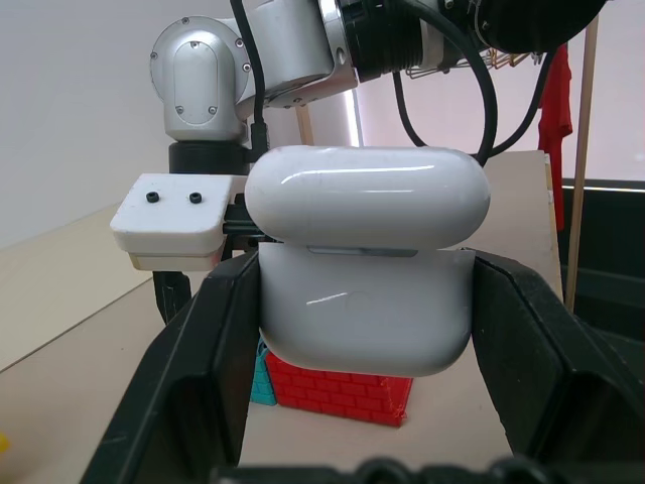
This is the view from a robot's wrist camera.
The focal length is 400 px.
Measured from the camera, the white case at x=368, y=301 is 9 centimeters away.
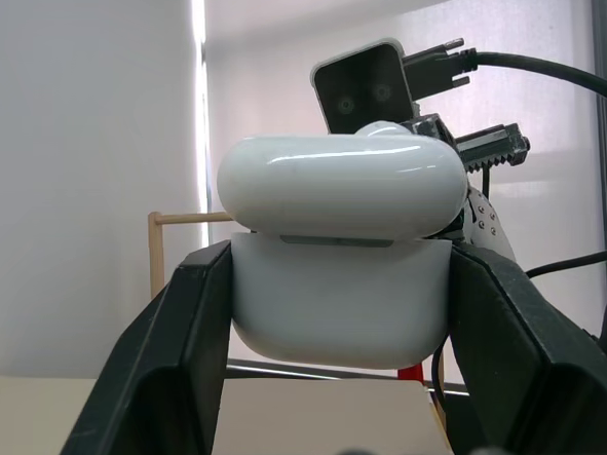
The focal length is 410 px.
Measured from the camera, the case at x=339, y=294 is 9 centimeters away.
